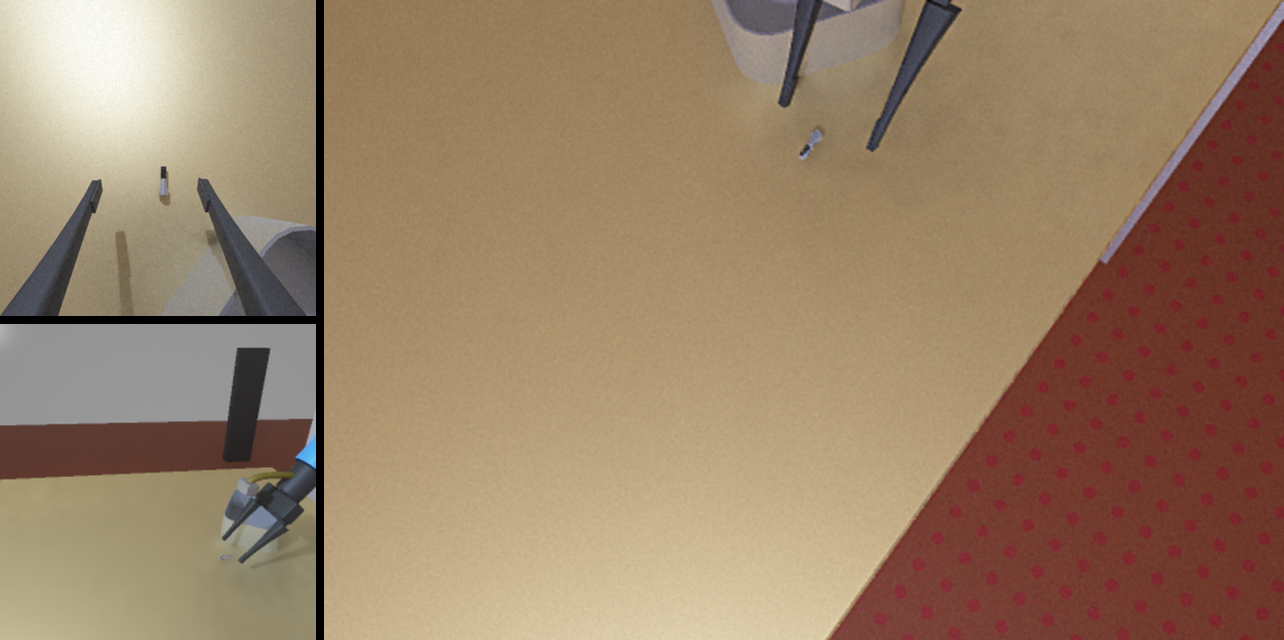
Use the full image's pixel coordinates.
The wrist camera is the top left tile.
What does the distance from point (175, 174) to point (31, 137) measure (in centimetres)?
14.5

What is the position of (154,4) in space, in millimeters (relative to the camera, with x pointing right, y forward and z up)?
(-4, 219, 175)

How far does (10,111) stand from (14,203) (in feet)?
0.307

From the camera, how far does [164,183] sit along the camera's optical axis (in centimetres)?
16.9

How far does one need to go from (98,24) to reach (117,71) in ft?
0.216

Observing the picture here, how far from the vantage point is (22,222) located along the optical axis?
0.540ft

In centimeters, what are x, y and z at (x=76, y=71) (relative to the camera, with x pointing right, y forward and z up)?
(-8.7, 19.8, 9.2)

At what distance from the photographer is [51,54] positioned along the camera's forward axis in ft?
0.662

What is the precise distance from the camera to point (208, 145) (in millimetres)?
186

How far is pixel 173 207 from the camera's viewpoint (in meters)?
0.173

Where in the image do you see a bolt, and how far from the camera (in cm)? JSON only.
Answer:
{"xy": [163, 182], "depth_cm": 16.9}

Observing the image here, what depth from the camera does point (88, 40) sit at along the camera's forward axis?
0.206 m

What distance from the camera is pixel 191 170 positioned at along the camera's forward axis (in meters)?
0.180

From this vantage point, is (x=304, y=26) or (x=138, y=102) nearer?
(x=138, y=102)

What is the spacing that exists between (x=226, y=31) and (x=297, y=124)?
122mm

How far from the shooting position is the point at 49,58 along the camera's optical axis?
0.658ft
